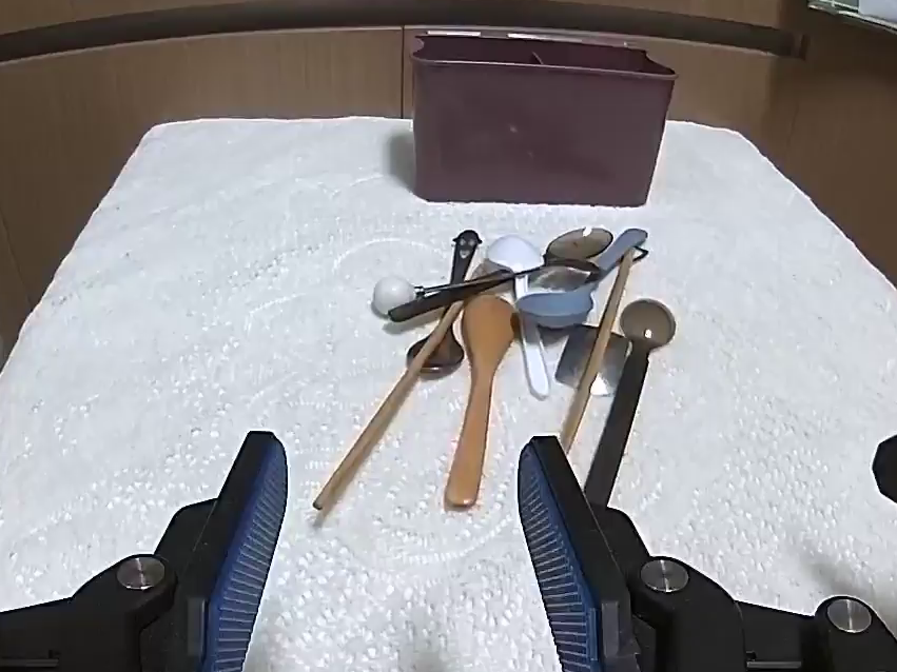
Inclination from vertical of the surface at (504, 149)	1 degree
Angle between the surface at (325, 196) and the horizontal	0 degrees
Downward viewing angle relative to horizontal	40 degrees
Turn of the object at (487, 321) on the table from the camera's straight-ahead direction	1 degree
